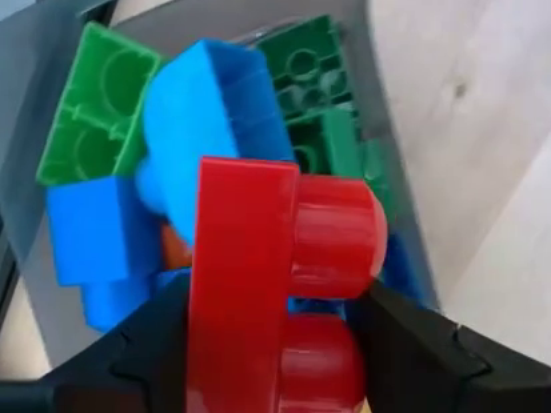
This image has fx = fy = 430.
**Question:** Distance, the spot at pixel (x=160, y=377) to the red two-stud block @ (x=263, y=261)? Report lengths in mm.
**Answer:** Looks like 26 mm.

**Question:** How far does the spot at pixel (x=180, y=76) lie from the point of view of this shot? Report lengths in mm.
**Answer:** Depth: 135 mm.

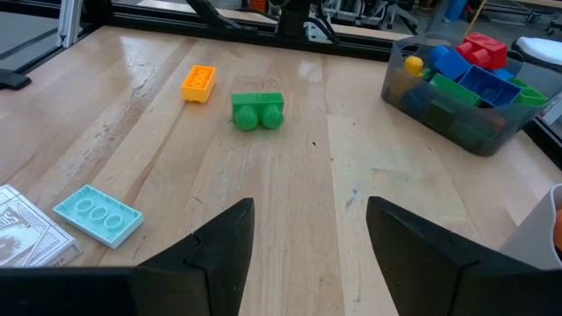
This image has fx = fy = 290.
**Question:** Distance, the green block @ (x=257, y=111) to the spot at pixel (x=107, y=191)? Report lengths in mm.
**Answer:** Looks like 180 mm.

**Question:** How far does the orange block @ (x=198, y=83) lie from the point of view of this shot? Report lengths in mm.
**Answer:** Depth: 379 mm.

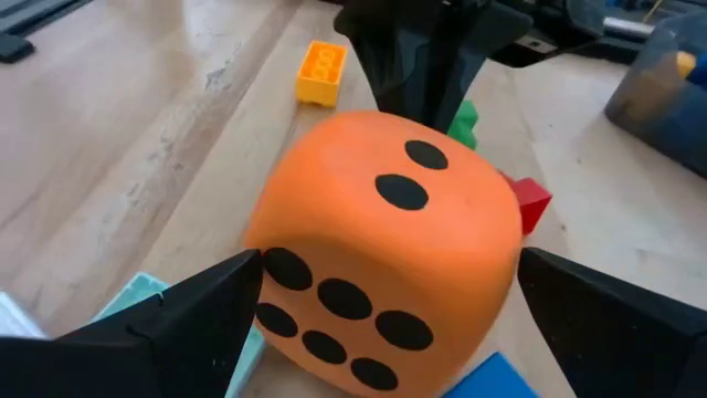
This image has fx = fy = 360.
**Question:** Distance, the die @ (x=387, y=254) to the spot at pixel (x=524, y=211)? Report lengths in mm.
**Answer:** Looks like 134 mm.

**Question:** How far does the die @ (x=387, y=254) lie from the point of view of this shot? Report lengths in mm.
**Answer:** Depth: 88 mm.

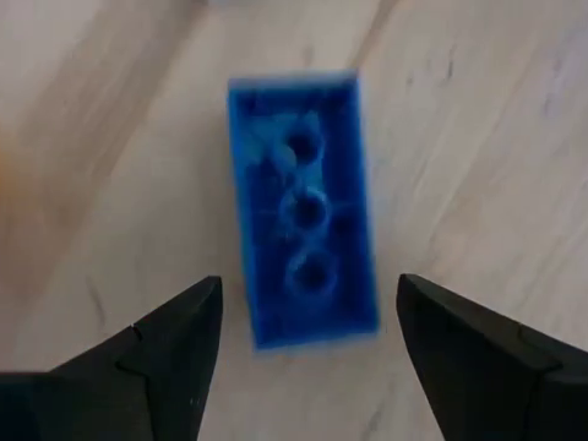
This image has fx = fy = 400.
**Question:** Distance, the spot at pixel (x=121, y=48) to the spot at pixel (x=278, y=45)? Report lengths in mm.
**Answer:** Looks like 47 mm.

**Question:** How far does the spot at pixel (x=396, y=20) lie from the point of view of this shot? Report lengths in mm.
**Answer:** Depth: 127 mm.

